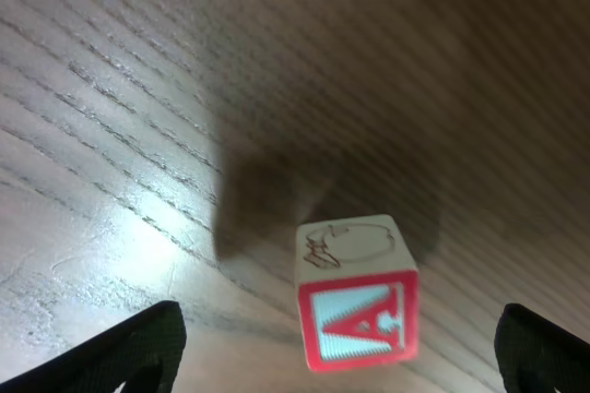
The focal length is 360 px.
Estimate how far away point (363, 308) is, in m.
0.09
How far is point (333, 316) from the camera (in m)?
0.09
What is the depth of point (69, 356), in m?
0.06
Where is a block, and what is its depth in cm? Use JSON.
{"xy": [354, 262], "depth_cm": 9.0}
